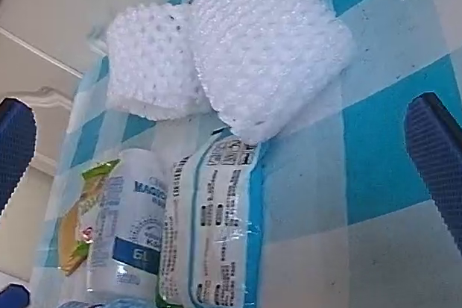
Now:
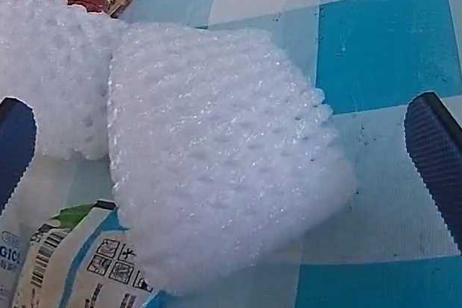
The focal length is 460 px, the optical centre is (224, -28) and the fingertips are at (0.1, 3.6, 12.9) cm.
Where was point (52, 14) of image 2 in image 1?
[150, 14]
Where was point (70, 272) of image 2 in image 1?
[195, 175]
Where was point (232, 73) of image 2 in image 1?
[265, 0]
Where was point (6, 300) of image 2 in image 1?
[158, 226]
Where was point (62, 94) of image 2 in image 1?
[170, 62]
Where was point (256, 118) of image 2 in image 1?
[285, 19]
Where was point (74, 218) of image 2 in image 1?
[198, 148]
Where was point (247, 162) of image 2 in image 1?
[284, 46]
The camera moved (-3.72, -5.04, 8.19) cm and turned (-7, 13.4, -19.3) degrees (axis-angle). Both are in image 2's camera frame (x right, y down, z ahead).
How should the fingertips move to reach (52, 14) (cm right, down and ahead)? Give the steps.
Match in image 1: (150, 14)
Lens distortion: noticeable, but triangulation still works here
Without the rotation = (150, 14) rotated by (7, -13.4, 19.3) degrees = (34, -88)
Disparity in y = -88 - 14 = -102 px
Pixels from centre = -88 - (-28) = -60 px
Depth = (focal length × move down - pixels from centre × move ahead) / disparity = (460 × (-5.04) - (-60) × 8.19) / (-102) = (-2318.4 - (-491.4)) / (-102) = -1827 / (-102) = 17.9 cm
Right of the camera ≈ -7.1 cm
Down from the camera ≈ 1.7 cm
From the fingertips = (right, down, depth) - fingertips = (-7.1, 1.7, 17.9) - (0.1, 3.6, 12.9) = (-7.2, -1.9, 5.0) cm
Between the fingers? no
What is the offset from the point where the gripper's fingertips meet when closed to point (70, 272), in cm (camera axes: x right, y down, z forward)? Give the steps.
Match in image 1: (195, 175)
Lens distortion: too large to triangulate
Depth by eye ≈ 13.1 cm
Right of the camera ≈ -5.5 cm
Down from the camera ≈ 10.6 cm
From the fingertips = (right, down, depth) - fingertips = (-5.5, 10.6, 13.1) - (0.1, 3.6, 12.9) = (-5.6, 7.0, 0.2) cm
Between the fingers? no
